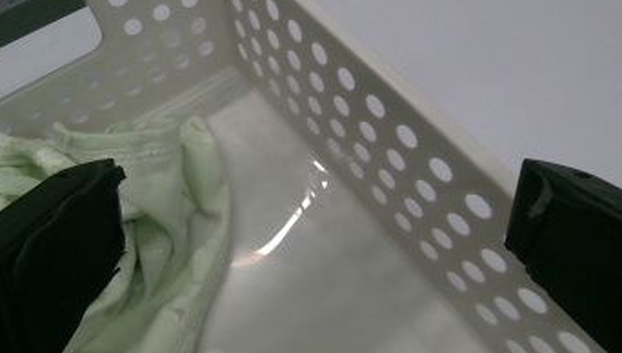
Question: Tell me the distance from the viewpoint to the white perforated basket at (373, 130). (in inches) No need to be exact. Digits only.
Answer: 6

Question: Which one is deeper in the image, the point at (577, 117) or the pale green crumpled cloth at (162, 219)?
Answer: point at (577, 117)

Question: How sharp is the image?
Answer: Slightly soft and grainy

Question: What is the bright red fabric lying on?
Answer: The fabric is pale green, not red, and it lies in a light-coloured basket.

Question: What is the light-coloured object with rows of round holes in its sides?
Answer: It is a plastic basket.

